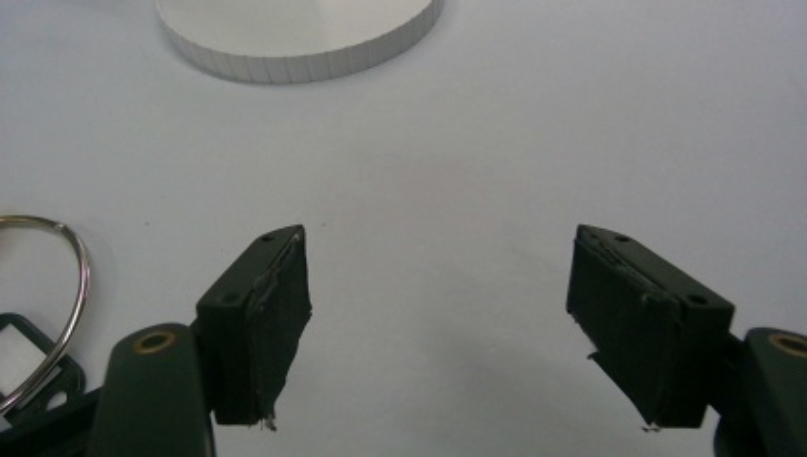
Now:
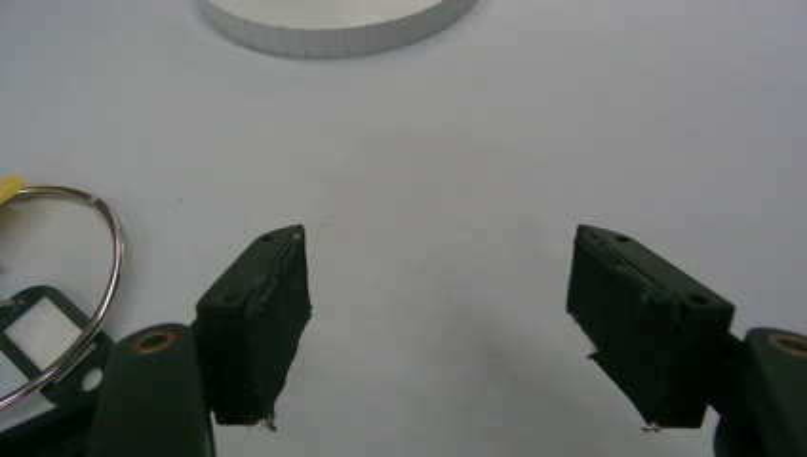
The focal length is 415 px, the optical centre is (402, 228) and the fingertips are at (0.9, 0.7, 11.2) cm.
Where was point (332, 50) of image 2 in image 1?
[297, 75]
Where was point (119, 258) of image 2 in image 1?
[85, 282]
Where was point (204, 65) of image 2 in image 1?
[171, 94]
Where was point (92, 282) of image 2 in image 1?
[57, 308]
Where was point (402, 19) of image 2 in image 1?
[360, 46]
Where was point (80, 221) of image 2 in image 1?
[47, 249]
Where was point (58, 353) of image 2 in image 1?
[22, 378]
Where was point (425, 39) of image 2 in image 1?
[384, 62]
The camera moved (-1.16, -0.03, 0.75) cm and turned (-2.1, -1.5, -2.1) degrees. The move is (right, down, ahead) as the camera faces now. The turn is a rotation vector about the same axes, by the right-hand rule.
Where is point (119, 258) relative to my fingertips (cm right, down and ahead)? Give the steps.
Same point in image 1: (85, 282)
Lens distortion: small
Without the rotation = (85, 282) rotated by (2.1, 1.5, 2.1) degrees = (102, 255)
Parallax in x = 102 − 119 = -17 px
Pixels from centre = 102 − 402 = -300 px
Depth = (focal length × move right − pixels from centre × move ahead) / parallax = (415 × (-1.16) − (-300) × 0.75) / (-17) = (-481.4 − (-225)) / (-17) = -256.4 / (-17) = 15.1 cm
Right of the camera = (x − centre x) × depth / focal length = (119 − 402) × 15.1 / 415 = -10.3 cm
Down from the camera = (y − centre y) × depth / focal length = (258 − 228) × 15.1 / 415 = 1.1 cm
Offset = (right, down, depth) − fingertips = (-10.3, 1.1, 15.1) − (0.9, 0.7, 11.2) = (-11.2, 0.4, 3.9) cm
If I closed now, would that point be between the fingertips? no
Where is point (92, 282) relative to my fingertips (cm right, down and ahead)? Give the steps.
Same point in image 1: (57, 308)
Lens distortion: small
Without the rotation = (57, 308) rotated by (2.1, 1.5, 2.1) degrees = (75, 279)
Parallax in x = 75 − 92 = -17 px
Pixels from centre = 75 − 402 = -327 px
Depth = (focal length × move right − pixels from centre × move ahead) / parallax = (415 × (-1.16) − (-327) × 0.75) / (-17) = (-481.4 − (-245.25)) / (-17) = -236.15 / (-17) = 13.9 cm
Right of the camera = (x − centre x) × depth / focal length = (92 − 402) × 13.9 / 415 = -10.4 cm
Down from the camera = (y − centre y) × depth / focal length = (282 − 228) × 13.9 / 415 = 1.8 cm
Offset = (right, down, depth) − fingertips = (-10.4, 1.8, 13.9) − (0.9, 0.7, 11.2) = (-11.3, 1.1, 2.7) cm
If I closed now, would that point be between the fingertips? no
